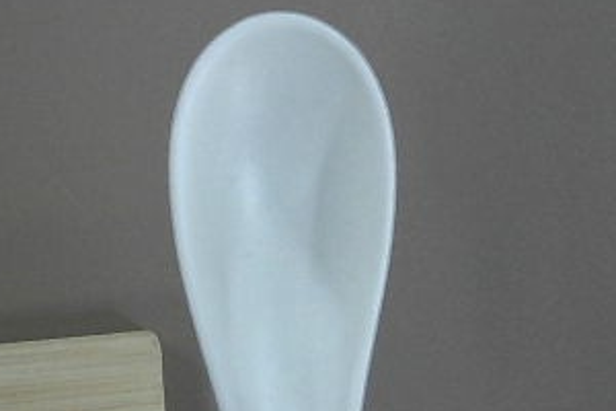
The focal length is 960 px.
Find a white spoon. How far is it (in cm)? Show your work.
Pixel: (282, 138)
Endpoints: (189, 306), (378, 306)
Apparent span = 378 − 189 = 189 px
Actual span ≈ 3.2 cm
Depth = focal length × actual span ÷ apparent span = 960 × 3.2 ÷ 189 = 16.3 cm
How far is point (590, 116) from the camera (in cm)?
32.2
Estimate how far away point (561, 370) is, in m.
0.299
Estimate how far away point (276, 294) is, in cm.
15.5
